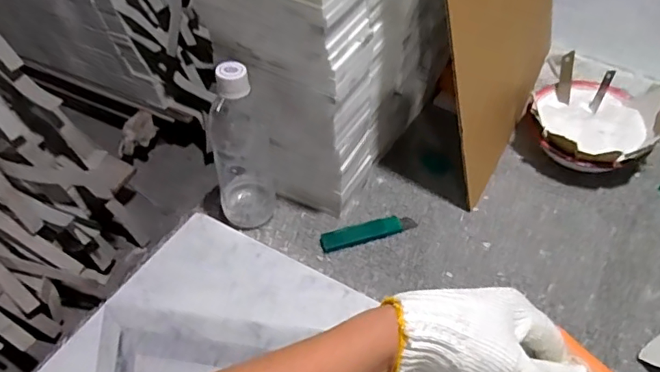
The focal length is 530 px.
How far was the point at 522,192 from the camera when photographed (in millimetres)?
693

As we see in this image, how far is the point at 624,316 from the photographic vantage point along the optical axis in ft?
1.84

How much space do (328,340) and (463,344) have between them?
0.08 m

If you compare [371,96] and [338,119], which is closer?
[338,119]

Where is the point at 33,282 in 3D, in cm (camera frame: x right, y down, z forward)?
(-73.1, 24.2, 135.1)

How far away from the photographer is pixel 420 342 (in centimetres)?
31.1

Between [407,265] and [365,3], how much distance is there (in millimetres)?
293

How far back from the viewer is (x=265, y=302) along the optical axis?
591 millimetres

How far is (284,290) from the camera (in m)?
0.60

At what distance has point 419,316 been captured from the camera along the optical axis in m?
0.31

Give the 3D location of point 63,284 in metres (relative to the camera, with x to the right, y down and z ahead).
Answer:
(-0.694, 0.261, 1.420)

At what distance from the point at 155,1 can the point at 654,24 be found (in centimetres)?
124.0

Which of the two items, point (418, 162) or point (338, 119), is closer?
point (338, 119)

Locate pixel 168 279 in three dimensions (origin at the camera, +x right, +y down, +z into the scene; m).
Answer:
(-0.181, 0.107, 0.606)

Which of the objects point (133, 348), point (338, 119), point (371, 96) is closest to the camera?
point (133, 348)

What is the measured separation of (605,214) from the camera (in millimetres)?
660

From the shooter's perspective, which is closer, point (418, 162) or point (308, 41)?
point (308, 41)

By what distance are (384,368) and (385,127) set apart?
45.0cm

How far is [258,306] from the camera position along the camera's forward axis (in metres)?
0.59

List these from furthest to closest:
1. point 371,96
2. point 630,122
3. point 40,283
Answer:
1. point 40,283
2. point 630,122
3. point 371,96

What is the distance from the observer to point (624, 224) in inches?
25.56

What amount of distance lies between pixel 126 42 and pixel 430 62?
4.078 feet

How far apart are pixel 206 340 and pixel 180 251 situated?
214 millimetres
